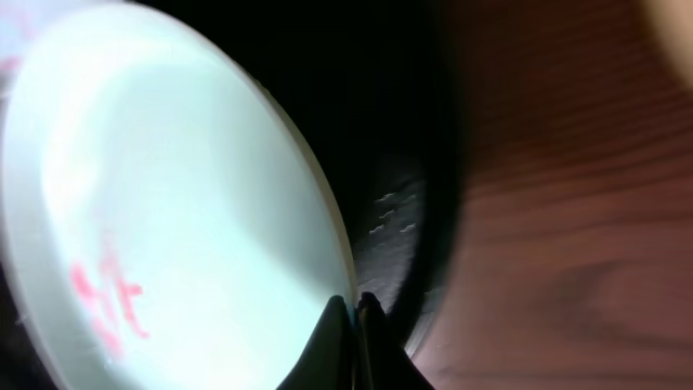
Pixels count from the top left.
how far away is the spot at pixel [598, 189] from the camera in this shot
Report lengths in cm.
14.7 centimeters or so.

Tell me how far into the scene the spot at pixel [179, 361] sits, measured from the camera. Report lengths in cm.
Somewhere near 15.7 centimeters.

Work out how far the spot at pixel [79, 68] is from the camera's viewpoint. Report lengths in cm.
I'd say 13.9 centimeters.

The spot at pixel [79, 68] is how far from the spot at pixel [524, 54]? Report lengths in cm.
Looks like 18.1 centimeters.

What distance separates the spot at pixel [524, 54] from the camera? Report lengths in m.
I'd estimate 0.144 meters.

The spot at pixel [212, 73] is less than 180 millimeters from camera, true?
yes

